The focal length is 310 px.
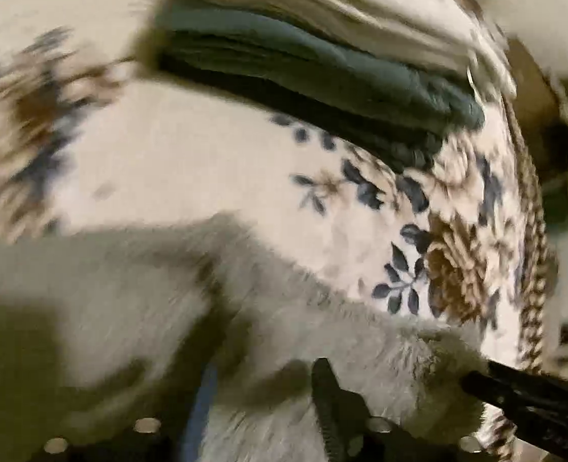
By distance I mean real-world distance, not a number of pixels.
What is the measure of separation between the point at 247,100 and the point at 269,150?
0.173 feet

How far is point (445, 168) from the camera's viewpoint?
35.5 cm

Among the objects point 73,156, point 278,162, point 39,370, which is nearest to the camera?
point 39,370

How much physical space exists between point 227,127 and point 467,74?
0.720ft

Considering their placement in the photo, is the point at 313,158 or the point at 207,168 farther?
the point at 313,158

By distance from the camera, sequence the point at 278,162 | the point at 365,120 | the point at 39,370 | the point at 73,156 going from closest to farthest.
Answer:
the point at 39,370 → the point at 73,156 → the point at 278,162 → the point at 365,120

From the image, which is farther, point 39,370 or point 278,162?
point 278,162

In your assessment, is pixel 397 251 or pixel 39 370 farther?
pixel 397 251

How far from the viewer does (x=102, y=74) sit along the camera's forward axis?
0.20 m

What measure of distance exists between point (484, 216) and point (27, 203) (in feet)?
1.65

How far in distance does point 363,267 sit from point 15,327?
0.839 feet

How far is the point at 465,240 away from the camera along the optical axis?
33.6 cm

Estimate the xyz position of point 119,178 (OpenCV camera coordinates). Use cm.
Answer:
(-11.0, -3.9, 18.7)

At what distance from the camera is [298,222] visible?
0.24m

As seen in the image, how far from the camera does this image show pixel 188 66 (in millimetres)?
234

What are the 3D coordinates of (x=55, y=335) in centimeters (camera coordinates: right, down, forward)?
(-12.3, 5.2, 12.6)

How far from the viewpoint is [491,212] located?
0.39 meters

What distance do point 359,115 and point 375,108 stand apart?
0.075 feet

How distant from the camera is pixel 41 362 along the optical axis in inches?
4.62

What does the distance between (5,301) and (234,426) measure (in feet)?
0.50

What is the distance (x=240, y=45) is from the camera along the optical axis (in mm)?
203

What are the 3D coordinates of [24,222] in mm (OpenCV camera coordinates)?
(-167, -14, 150)

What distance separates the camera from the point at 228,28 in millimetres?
186
